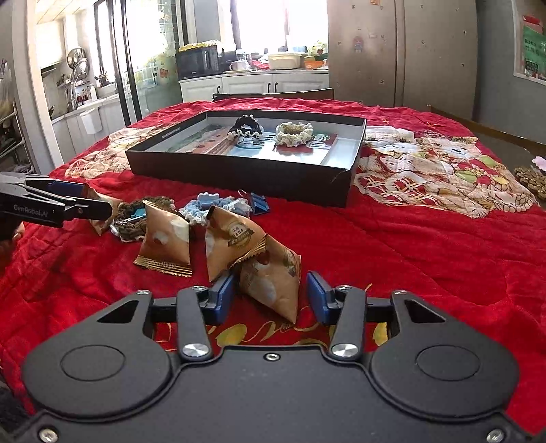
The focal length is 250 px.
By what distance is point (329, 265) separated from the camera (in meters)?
0.181

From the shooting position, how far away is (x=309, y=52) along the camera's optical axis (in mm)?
1731

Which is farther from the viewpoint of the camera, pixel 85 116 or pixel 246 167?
pixel 85 116

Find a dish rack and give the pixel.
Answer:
(76, 60)

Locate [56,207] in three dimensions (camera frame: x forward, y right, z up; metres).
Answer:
(0.153, -0.177, 0.006)

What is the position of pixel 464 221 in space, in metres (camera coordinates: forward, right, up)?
(0.207, 0.198, -0.007)

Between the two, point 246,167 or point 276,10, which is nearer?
point 246,167

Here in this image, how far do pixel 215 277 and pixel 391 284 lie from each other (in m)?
0.124

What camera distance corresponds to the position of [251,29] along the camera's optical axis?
76.68 inches

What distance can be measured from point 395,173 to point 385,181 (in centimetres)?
2.7

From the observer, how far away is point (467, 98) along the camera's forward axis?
103.3 centimetres

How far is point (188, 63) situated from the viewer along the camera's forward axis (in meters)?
1.894

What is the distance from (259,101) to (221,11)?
2.033m

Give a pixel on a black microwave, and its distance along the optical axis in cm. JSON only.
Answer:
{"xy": [197, 61], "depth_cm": 185.0}

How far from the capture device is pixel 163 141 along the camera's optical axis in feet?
1.310

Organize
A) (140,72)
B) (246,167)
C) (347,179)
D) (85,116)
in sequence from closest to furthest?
1. (347,179)
2. (246,167)
3. (140,72)
4. (85,116)

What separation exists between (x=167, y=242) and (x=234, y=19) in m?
2.597

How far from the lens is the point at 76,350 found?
44 mm

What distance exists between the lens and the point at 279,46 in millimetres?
1959
